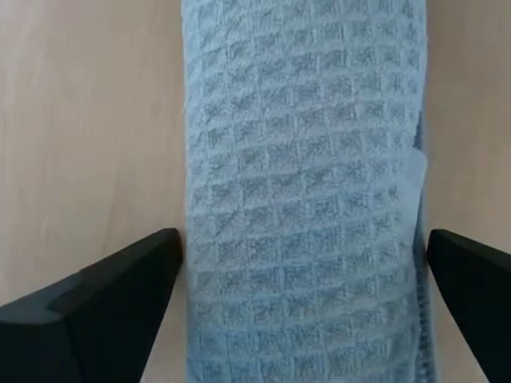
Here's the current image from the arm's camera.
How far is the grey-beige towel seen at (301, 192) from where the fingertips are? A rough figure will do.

Around 3cm.

